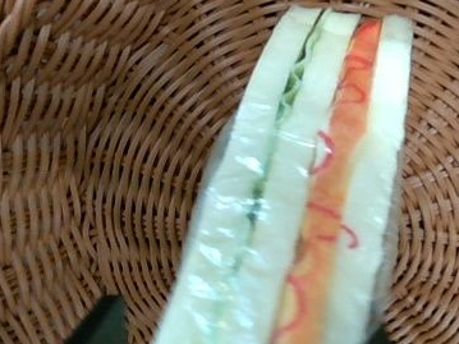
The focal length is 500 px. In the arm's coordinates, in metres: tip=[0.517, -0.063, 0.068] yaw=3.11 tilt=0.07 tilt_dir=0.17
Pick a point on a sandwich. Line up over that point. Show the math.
Sandwich: pixel (299, 224)
Where the gripper would land: (240, 312)
Error right in the picture ≈ 0.020 m
Error up in the picture ≈ 0.039 m
Picture right, in the arm's axes = (cos(yaw), sin(yaw)) = (cos(3.11), sin(3.11)) = (-1.000, 0.032)
Picture up, in the arm's axes = (-sin(yaw), cos(yaw)) = (-0.032, -1.000)
Move = error right · picture right + error up · picture up = 0.020 · (-1.000, 0.032) + 0.039 · (-0.032, -1.000) = (-0.021, -0.038) m
New position = tip + move = (0.517, -0.063) + (-0.021, -0.038) = (0.496, -0.101) m
Distance to move = √((-0.021)² + (-0.038)²) = 0.043 m
Lined up to begin with (within 0.02 m)? 0.043 ≥ 0.02, so no
